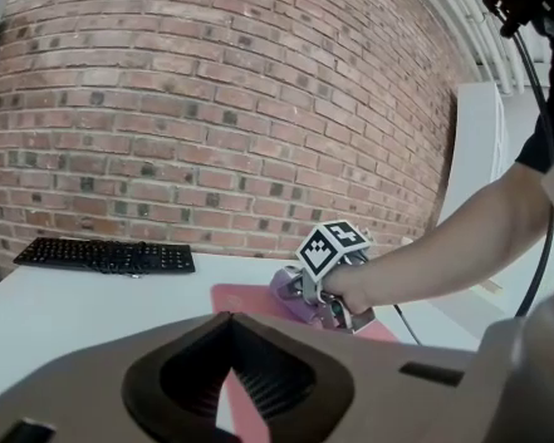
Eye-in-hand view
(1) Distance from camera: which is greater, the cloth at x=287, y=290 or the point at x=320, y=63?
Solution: the point at x=320, y=63
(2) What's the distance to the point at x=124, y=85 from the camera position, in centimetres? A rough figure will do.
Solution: 32cm
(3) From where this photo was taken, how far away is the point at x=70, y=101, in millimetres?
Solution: 256mm
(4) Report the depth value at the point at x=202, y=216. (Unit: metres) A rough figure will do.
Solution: 0.52m
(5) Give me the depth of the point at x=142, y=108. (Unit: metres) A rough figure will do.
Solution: 0.36m
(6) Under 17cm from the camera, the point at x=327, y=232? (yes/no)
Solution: no
